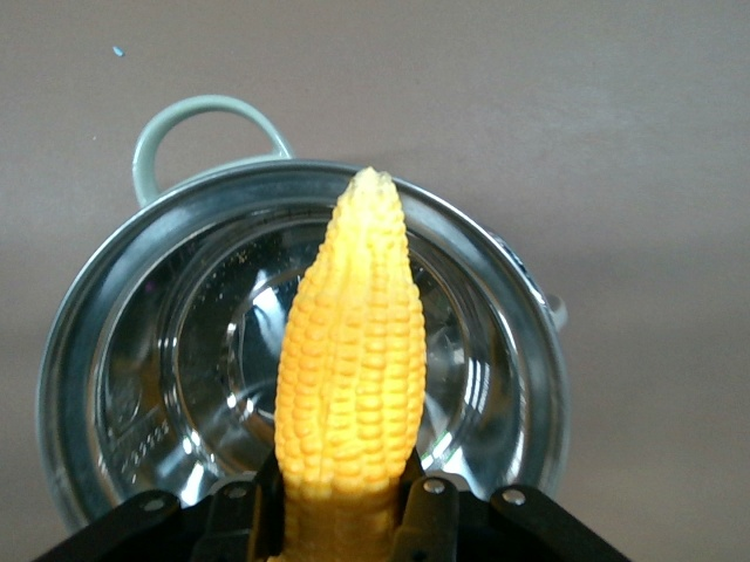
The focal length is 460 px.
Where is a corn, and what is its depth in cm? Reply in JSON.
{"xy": [349, 395], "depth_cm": 12.0}
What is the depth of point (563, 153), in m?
0.32
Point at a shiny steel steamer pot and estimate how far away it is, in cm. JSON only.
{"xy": [157, 381], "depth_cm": 24.9}
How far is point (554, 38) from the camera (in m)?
0.31
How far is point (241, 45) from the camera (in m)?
0.30
